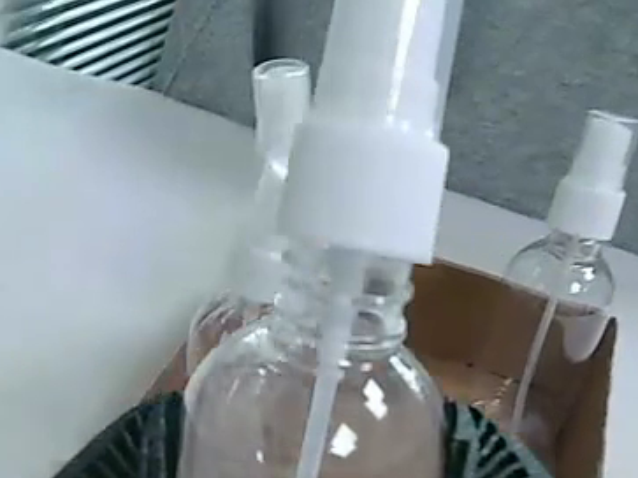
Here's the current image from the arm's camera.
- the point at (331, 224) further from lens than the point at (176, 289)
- No
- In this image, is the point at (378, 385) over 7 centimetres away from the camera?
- Yes
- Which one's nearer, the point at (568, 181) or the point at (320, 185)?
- The point at (320, 185)
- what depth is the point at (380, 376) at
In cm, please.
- Roughly 11.7 centimetres
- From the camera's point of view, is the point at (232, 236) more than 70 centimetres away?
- No
